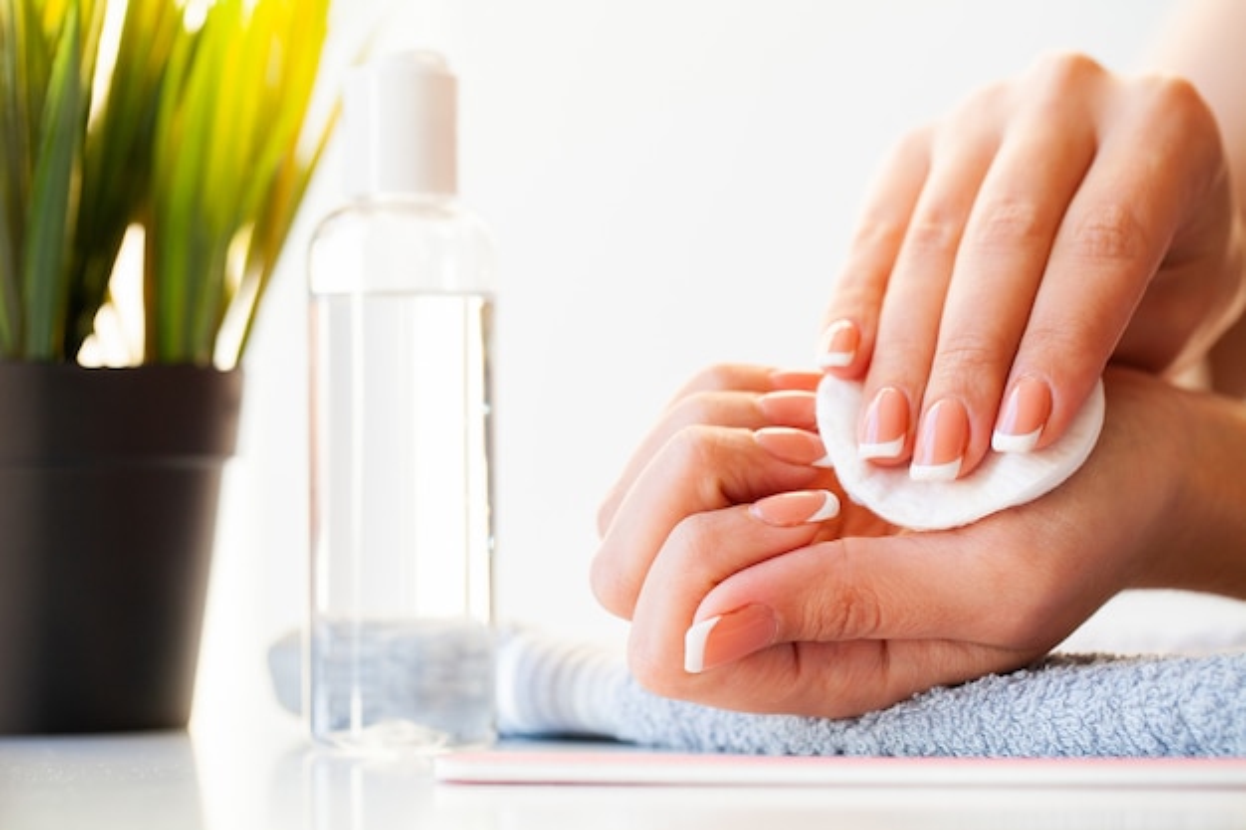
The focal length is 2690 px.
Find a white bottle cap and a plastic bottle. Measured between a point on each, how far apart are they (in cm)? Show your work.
White bottle cap: at (401, 126), depth ≈ 59.8 cm
Plastic bottle: at (401, 428), depth ≈ 60.7 cm
Gap across the image ≈ 6.7 cm
Depth gap = 60.7 - 59.8 = 0.9 cm
Distance = √(gap across the image² + depth gap²) = √(6.7² + 0.9²) = 6.8 cm
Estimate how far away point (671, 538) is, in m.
0.53
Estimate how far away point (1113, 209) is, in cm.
54.7
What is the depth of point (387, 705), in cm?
58.9
